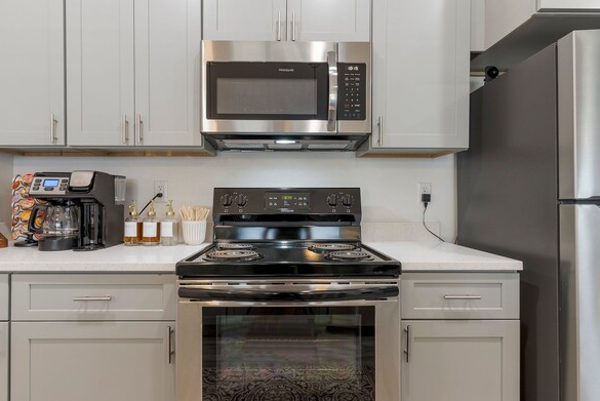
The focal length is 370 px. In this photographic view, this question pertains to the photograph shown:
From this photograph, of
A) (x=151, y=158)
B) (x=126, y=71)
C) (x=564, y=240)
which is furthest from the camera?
(x=151, y=158)

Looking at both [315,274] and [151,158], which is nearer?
[315,274]

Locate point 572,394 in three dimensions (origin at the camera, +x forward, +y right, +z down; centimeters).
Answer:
(131, 93, 67)

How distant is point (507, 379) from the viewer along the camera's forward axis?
1.45 meters

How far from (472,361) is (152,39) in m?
1.93

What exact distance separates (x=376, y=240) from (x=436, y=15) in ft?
3.76

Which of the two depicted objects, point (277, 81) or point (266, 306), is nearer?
point (266, 306)

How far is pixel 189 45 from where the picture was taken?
1707mm

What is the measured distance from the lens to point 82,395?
1.38 meters

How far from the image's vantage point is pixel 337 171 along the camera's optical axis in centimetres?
209

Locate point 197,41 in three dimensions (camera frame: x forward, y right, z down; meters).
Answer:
(1.71, -0.47, -0.73)

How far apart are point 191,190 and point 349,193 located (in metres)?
0.87

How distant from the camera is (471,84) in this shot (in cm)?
212

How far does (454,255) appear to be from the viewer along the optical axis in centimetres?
159

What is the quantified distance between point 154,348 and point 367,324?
0.81m

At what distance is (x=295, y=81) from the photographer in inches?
67.0

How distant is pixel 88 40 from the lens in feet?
5.53

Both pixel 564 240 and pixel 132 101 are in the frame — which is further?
pixel 132 101

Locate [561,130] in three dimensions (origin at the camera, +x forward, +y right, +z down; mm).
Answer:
(1322, 902, -241)

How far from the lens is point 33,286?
4.51ft

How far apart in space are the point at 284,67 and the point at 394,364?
51.6 inches

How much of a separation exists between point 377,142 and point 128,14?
1.29 meters

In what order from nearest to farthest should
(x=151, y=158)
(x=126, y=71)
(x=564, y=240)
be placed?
(x=564, y=240) → (x=126, y=71) → (x=151, y=158)
